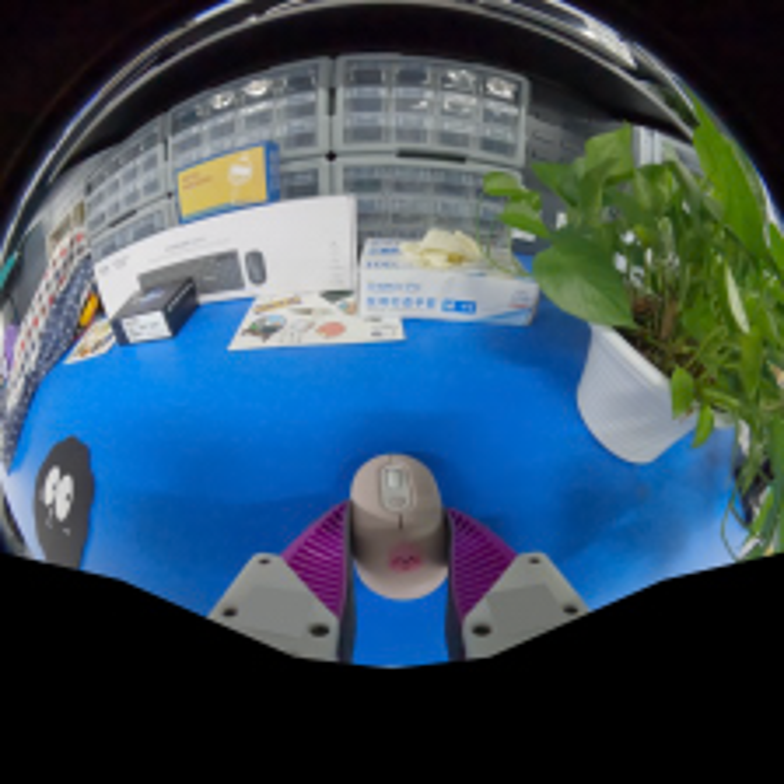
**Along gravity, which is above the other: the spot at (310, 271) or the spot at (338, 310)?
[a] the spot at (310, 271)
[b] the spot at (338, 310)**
[a]

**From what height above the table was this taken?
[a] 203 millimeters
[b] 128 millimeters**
[a]

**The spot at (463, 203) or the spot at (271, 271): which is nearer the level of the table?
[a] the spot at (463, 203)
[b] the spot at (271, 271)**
[b]

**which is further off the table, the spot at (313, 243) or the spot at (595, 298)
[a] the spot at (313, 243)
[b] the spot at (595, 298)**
[b]

